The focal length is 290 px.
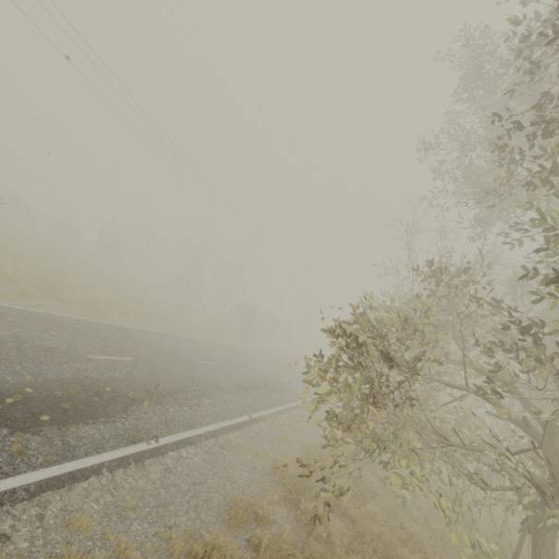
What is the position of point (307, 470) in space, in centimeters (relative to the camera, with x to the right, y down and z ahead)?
(79, 541, 843)

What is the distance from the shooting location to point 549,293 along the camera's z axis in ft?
11.8

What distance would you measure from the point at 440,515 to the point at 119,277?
25.6 m

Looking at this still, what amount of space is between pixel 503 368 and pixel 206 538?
534cm

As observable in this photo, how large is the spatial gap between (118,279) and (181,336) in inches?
418

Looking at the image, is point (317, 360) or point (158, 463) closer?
point (317, 360)

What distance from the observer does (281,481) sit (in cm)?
722

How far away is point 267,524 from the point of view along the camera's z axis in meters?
5.70

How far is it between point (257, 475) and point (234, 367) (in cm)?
790

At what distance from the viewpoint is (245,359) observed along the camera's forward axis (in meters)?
17.7

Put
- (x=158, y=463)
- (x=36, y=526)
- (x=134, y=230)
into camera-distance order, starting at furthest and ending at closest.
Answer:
(x=134, y=230), (x=158, y=463), (x=36, y=526)

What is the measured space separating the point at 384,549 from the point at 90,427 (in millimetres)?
6439

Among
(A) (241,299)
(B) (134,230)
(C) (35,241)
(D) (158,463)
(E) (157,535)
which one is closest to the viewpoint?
(E) (157,535)

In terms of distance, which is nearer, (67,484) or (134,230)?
(67,484)

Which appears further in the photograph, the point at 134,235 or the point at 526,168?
the point at 134,235

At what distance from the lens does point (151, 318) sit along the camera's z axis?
17910 millimetres

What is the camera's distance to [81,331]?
9.92m

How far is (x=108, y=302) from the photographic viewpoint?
51.2 feet

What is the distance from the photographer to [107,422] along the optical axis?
602cm

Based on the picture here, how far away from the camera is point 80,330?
9972 mm

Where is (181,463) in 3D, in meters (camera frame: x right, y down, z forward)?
(-2.05, 3.86, 6.22)

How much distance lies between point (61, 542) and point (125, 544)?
2.46 feet
